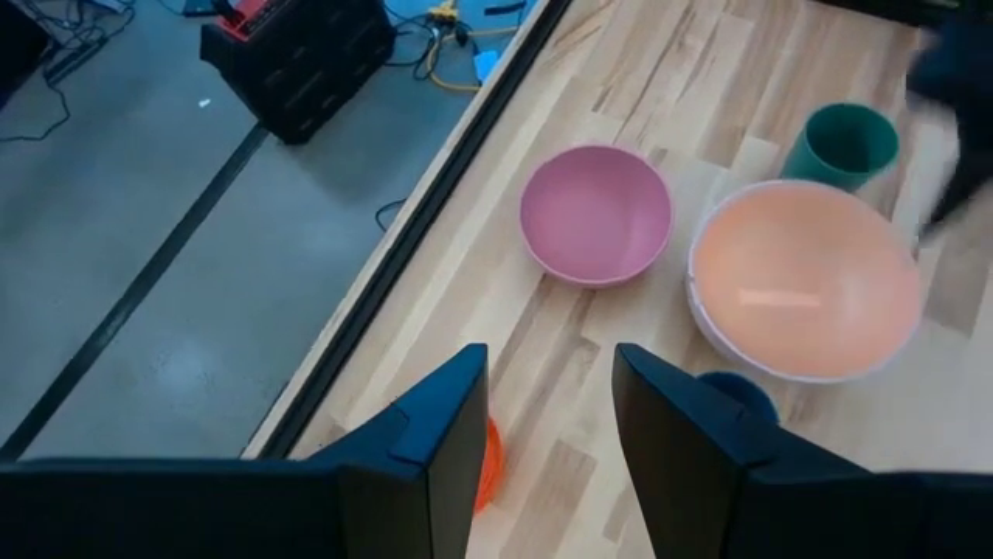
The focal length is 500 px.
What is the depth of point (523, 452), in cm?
48.4
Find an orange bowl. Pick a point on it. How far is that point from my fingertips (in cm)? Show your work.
Where the fingertips would meet: at (547, 372), depth ≈ 11.0 cm
Orange bowl: at (801, 277), depth ≈ 49.5 cm
Forward = object depth - fingertip depth = 49.5 - 11.0 = 38.5 cm
Right of the fingertips ≈ 28.8 cm
Down from the fingertips ≈ -2.6 cm
Distance = √(forward² + right² + down²) = √(38.5² + 28.8² + (-2.6)²) = 48.2 cm
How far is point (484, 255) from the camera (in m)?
0.556
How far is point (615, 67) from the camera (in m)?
0.628
